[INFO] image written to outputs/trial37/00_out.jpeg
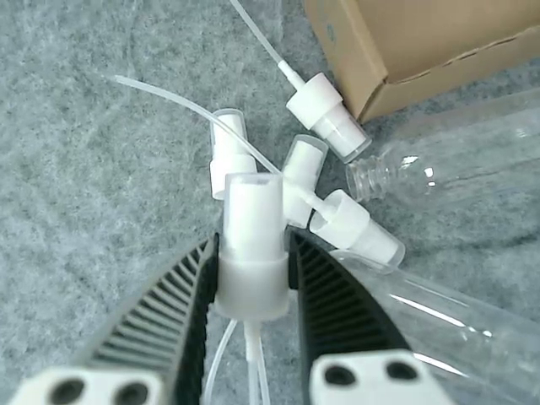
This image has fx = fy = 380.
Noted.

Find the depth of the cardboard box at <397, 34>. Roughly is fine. roughly 18 cm
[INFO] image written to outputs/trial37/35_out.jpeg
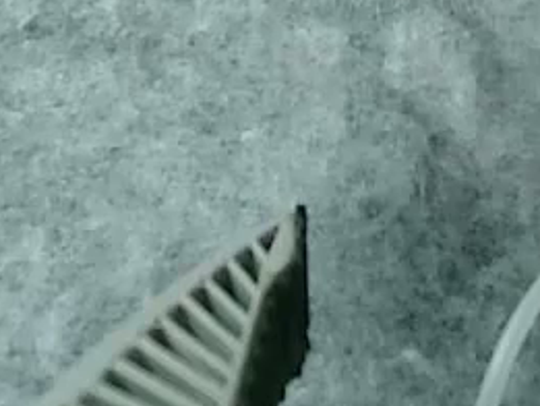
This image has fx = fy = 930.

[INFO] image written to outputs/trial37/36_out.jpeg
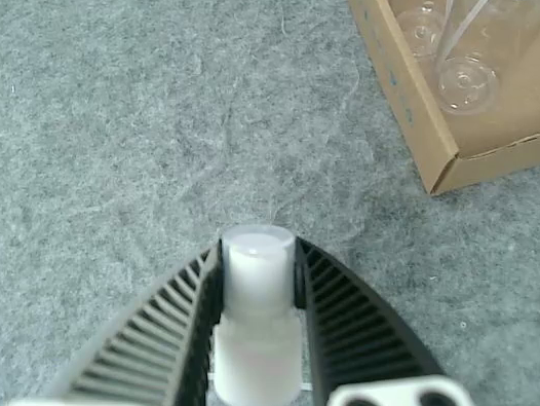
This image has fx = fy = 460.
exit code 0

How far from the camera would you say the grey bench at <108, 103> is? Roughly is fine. roughly 31 cm
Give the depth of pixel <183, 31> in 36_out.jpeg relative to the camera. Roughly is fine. roughly 32 cm
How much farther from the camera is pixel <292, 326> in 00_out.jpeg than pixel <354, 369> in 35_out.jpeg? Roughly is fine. 3 cm
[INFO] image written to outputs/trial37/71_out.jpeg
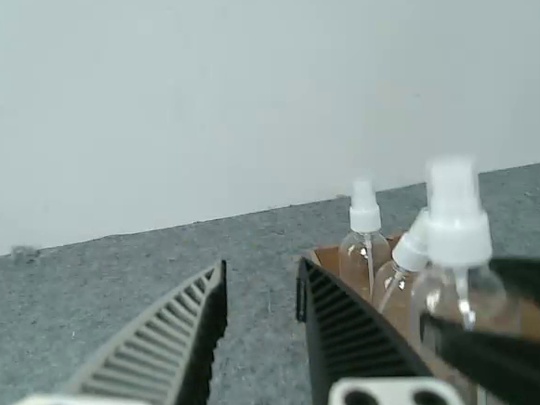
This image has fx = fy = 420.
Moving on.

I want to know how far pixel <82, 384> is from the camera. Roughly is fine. roughly 8 cm
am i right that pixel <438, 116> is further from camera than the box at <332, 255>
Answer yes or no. yes
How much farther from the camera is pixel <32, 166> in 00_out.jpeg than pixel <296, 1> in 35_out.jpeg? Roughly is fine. 4 cm
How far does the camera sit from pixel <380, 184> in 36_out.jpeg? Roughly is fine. roughly 27 cm
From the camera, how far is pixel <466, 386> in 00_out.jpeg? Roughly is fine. roughly 17 cm
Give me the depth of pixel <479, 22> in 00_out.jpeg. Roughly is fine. roughly 18 cm
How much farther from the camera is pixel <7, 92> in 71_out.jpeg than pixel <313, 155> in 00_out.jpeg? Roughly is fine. 30 cm
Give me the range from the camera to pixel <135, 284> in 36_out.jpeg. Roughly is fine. roughly 27 cm
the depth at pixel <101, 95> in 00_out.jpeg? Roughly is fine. roughly 19 cm
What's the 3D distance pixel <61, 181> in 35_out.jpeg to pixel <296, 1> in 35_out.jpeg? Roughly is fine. roughly 5 cm
